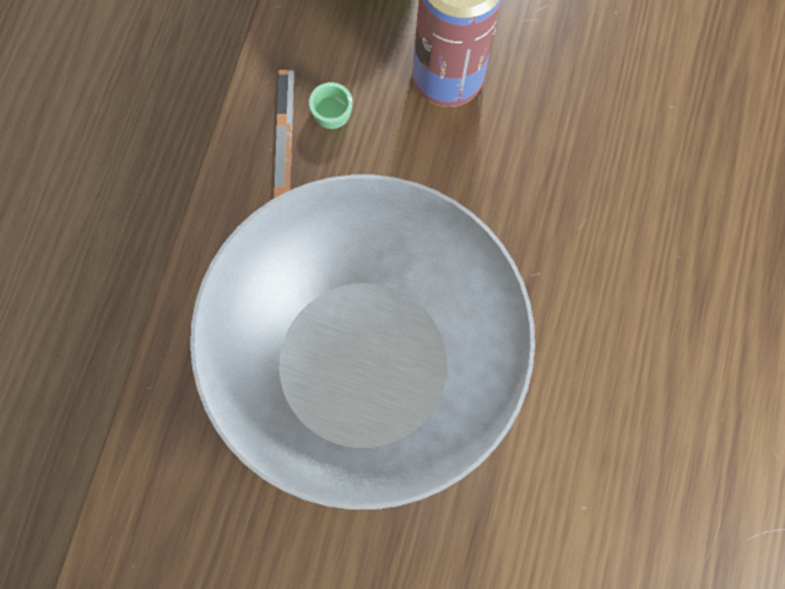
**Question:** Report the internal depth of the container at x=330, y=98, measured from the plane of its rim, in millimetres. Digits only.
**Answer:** 14

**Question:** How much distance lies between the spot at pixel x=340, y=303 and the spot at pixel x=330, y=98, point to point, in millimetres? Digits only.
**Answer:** 157

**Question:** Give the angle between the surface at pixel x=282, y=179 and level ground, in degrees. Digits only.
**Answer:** 1

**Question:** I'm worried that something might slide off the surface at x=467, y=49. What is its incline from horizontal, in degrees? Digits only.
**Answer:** 90

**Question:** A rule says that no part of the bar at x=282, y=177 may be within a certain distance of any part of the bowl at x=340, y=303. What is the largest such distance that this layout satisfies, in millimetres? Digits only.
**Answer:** 46

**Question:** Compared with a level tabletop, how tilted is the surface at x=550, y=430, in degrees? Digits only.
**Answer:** 0

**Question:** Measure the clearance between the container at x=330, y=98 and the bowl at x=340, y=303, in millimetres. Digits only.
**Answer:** 89

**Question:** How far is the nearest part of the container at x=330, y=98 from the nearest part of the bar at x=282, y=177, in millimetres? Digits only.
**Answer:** 14

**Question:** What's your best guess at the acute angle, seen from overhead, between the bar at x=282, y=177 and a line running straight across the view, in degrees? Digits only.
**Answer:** 90

